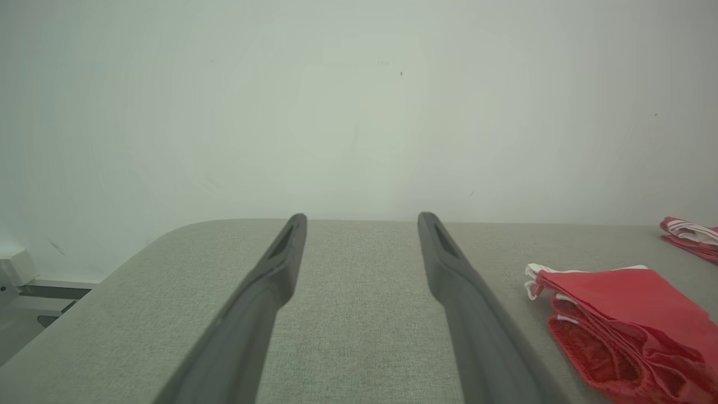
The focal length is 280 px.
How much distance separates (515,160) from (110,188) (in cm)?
91.7

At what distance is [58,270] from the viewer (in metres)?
0.70

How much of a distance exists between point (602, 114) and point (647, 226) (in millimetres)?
243

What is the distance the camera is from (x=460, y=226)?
0.45 m

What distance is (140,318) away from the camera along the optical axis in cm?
26.8

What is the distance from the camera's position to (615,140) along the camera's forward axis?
566mm

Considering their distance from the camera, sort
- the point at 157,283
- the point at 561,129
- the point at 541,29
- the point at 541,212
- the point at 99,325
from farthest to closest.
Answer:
1. the point at 541,212
2. the point at 561,129
3. the point at 541,29
4. the point at 157,283
5. the point at 99,325

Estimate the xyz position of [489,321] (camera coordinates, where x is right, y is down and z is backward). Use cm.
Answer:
(3.3, 2.7, -6.7)

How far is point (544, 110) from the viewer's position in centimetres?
54.3

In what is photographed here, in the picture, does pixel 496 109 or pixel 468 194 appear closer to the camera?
pixel 496 109

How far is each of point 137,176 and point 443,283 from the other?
73.7 cm

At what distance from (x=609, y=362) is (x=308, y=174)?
0.54 metres

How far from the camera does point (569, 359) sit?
0.22 metres

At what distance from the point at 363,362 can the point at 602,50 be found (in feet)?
2.30

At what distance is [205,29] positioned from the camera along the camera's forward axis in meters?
0.49

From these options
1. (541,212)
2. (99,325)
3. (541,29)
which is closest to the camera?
(99,325)

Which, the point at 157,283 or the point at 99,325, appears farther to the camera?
the point at 157,283

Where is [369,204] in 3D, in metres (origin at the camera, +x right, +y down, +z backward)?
(0.025, -0.022, -0.622)

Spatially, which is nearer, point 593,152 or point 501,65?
point 501,65

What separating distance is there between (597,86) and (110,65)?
3.186 ft

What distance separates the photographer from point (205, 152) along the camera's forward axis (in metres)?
0.57

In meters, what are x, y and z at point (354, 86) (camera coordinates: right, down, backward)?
(-0.008, -0.248, -0.526)

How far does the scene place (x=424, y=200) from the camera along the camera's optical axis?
61.9 cm
